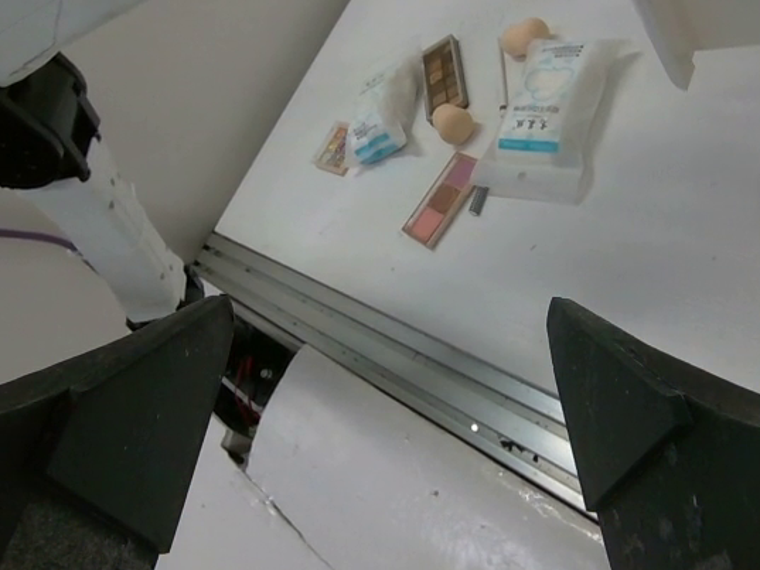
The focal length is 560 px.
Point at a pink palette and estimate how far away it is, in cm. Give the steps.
Position in the image: (440, 198)
Endpoints: (417, 239), (474, 158)
Apparent span = √((474 − 417)² + (239 − 158)²) = 99 px
Actual span ≈ 10.4 cm
Depth = focal length × actual span / apparent span = 560 × 10.4 / 99 = 58.8 cm
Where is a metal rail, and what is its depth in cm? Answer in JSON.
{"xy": [411, 357], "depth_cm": 53.1}
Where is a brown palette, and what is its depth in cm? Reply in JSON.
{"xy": [445, 71], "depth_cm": 68.1}
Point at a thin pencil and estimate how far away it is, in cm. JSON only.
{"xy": [504, 79], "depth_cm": 61.5}
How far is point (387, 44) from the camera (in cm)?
80.7
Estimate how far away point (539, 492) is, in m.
0.395
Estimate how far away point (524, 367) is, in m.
0.449
